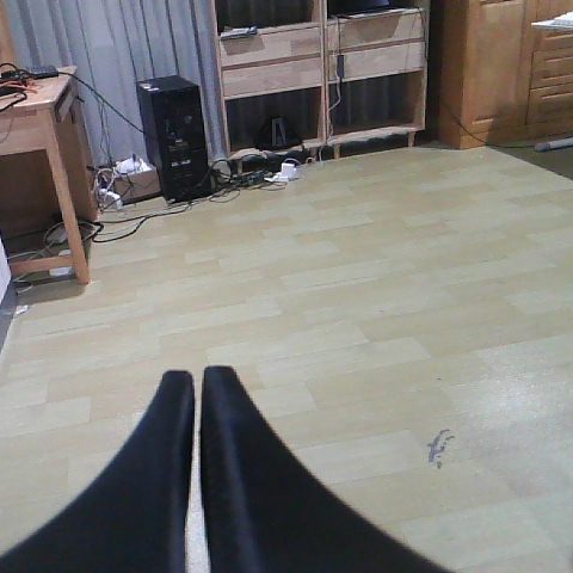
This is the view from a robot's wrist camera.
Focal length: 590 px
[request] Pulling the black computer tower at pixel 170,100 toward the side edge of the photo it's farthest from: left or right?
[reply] right
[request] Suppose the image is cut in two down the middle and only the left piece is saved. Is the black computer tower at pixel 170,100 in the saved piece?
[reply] yes
